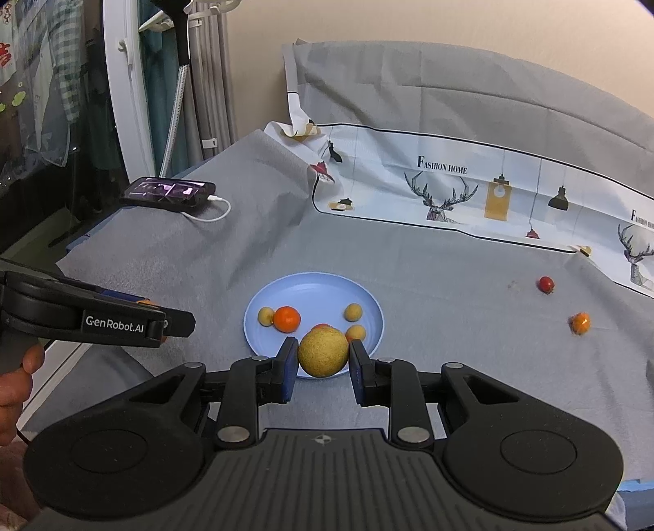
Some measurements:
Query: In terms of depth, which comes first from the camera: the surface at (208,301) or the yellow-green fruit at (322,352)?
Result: The yellow-green fruit at (322,352)
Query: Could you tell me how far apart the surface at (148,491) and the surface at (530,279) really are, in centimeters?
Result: Around 65.4 cm
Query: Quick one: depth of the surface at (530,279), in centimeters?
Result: Around 51.7 cm
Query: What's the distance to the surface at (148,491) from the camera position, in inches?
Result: Around 1.4 in
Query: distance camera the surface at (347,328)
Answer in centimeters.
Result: Around 44.0 cm
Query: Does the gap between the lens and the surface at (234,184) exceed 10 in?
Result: Yes
